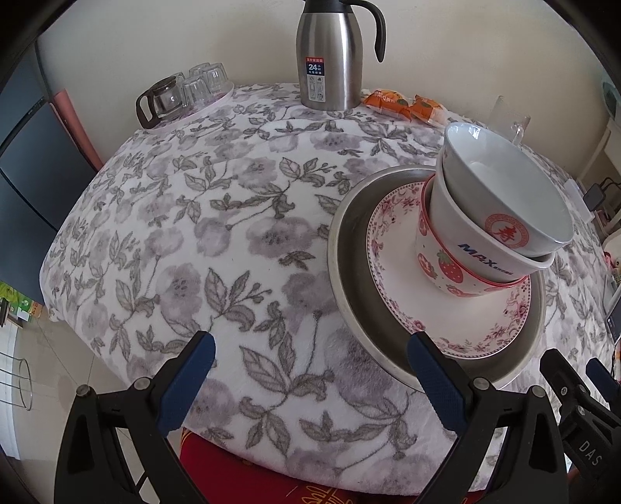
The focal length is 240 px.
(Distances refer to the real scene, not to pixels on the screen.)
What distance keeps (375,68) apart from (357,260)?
540 mm

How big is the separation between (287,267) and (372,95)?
37.2cm

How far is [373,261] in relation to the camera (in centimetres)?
18.6

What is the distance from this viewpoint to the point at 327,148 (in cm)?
33.3

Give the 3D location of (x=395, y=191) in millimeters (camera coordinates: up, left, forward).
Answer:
(73, -83, 214)

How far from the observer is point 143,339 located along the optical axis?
0.715 feet

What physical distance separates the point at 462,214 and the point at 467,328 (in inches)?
4.59

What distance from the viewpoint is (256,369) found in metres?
0.203

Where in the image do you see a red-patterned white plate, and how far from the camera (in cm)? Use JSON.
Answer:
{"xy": [392, 271], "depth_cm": 20.1}

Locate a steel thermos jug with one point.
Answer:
(333, 57)

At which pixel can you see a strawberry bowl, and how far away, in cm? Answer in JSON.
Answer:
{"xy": [443, 268], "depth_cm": 15.2}

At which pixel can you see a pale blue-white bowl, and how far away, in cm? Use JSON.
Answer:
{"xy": [503, 194], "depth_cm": 12.8}

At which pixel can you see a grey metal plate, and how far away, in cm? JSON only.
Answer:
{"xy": [349, 279], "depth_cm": 17.6}

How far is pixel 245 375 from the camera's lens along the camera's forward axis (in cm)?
20.1

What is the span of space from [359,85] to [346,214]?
36.5 centimetres

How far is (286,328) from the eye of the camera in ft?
0.722

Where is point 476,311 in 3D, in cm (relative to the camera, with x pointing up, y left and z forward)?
(-4.2, -15.7, 18.1)

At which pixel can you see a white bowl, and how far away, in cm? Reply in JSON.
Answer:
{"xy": [465, 241], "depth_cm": 11.9}

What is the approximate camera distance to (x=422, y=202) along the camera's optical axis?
0.157 m

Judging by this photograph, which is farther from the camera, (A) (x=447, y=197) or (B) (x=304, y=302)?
(B) (x=304, y=302)

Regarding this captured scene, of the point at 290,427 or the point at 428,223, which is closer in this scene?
the point at 428,223

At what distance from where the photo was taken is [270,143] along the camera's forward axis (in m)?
0.341
